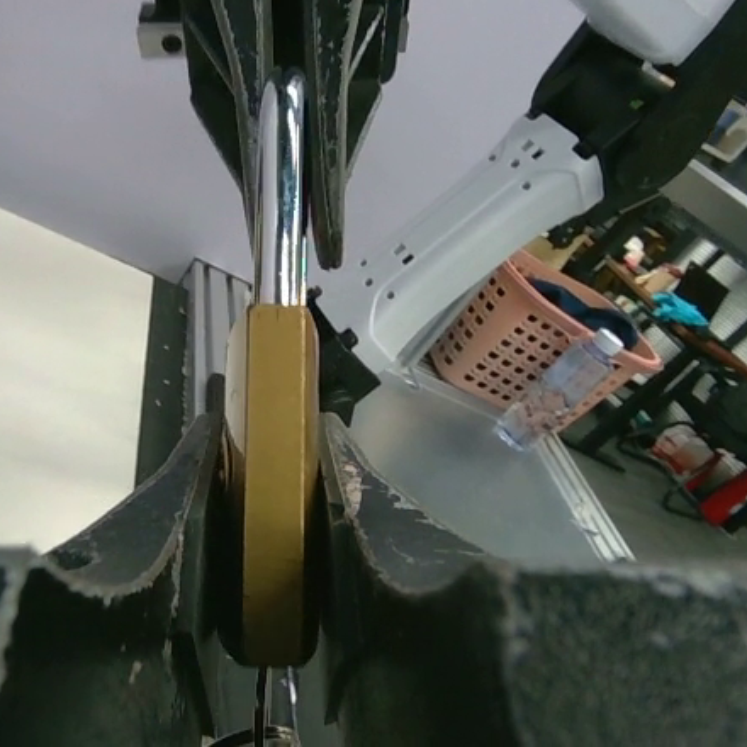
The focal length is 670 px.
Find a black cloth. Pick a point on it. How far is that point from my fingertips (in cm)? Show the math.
Where the fingertips would meet: pixel (269, 424), depth ≈ 14.9 cm
Black cloth: pixel (596, 318), depth ≈ 85.8 cm
Forward = object depth - fingertip depth = 85.8 - 14.9 = 70.9 cm
Right of the fingertips ≈ 41.4 cm
Down from the fingertips ≈ -4.6 cm
Straight-line distance = √(forward² + right² + down²) = √(70.9² + 41.4² + (-4.6)²) = 82.2 cm
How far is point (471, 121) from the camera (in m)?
0.704
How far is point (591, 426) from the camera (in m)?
3.732
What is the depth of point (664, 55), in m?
0.365
